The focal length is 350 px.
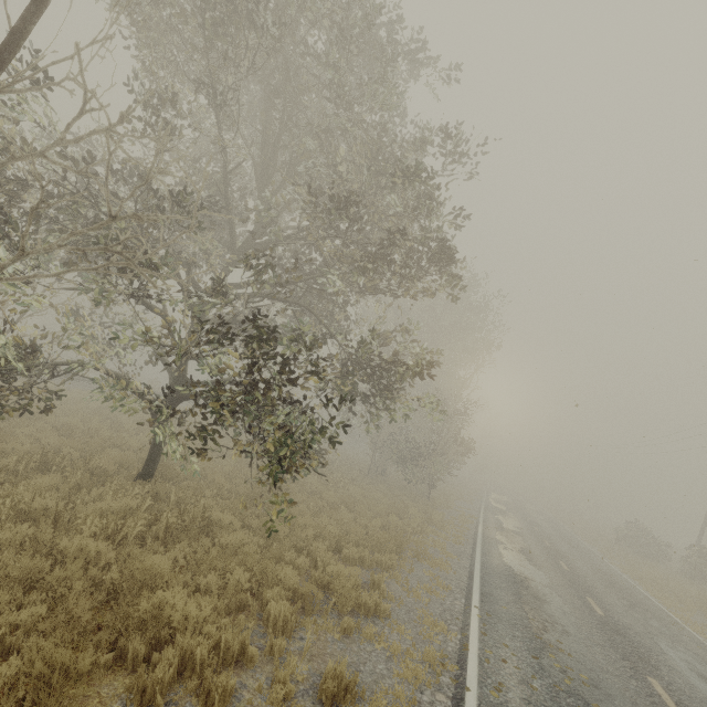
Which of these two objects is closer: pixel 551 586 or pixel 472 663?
pixel 472 663

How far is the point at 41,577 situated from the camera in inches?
201

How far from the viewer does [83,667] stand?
355cm

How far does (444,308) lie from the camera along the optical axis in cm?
2630

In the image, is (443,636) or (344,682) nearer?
(344,682)

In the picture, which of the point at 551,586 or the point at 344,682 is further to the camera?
the point at 551,586

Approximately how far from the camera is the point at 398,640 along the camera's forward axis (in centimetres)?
661

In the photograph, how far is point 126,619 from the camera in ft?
15.8

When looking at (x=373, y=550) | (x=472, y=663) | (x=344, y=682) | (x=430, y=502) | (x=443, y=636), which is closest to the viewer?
(x=344, y=682)

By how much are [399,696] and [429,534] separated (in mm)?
10123

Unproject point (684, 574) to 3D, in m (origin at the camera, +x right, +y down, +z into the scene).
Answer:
(21.51, 14.40, 22.98)

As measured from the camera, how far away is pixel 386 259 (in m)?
9.13

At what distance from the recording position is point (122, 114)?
5.70 meters

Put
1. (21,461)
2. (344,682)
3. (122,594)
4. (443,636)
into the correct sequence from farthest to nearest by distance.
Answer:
(21,461) → (443,636) → (122,594) → (344,682)

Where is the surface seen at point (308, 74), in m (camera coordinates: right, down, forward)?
(-1.23, -7.66, 9.70)

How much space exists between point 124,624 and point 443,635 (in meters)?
5.95

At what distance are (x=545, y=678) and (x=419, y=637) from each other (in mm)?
2279

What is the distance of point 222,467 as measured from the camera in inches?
555

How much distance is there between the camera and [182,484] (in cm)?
1115

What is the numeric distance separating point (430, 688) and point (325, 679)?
75.6 inches

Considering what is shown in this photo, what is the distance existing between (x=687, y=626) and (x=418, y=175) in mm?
18638

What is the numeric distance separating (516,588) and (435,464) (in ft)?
36.6

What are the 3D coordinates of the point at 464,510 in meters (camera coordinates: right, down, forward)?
(7.73, 10.97, 24.62)
